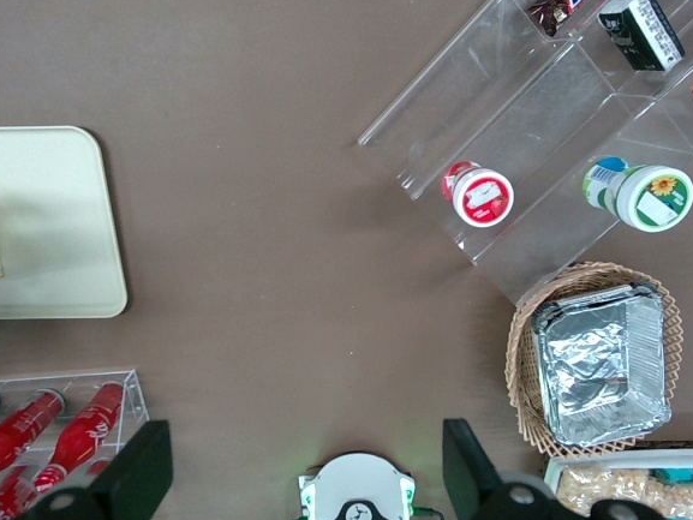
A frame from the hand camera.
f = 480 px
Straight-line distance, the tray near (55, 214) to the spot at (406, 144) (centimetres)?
45.6 cm.
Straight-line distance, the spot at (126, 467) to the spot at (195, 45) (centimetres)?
53.9 cm.
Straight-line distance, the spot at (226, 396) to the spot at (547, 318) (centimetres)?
46.0 cm.
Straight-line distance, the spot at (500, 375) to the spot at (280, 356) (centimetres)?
32.3 cm.
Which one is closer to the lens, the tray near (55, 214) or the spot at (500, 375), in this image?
The tray near (55, 214).
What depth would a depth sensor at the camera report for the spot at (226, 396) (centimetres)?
70.8 cm.
